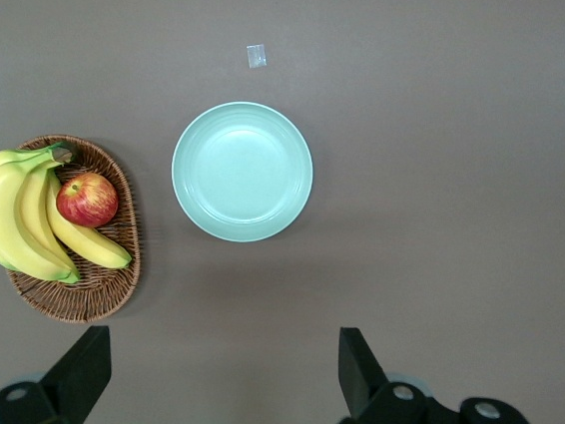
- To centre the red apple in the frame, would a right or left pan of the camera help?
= left
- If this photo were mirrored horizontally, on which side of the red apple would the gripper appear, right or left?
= left
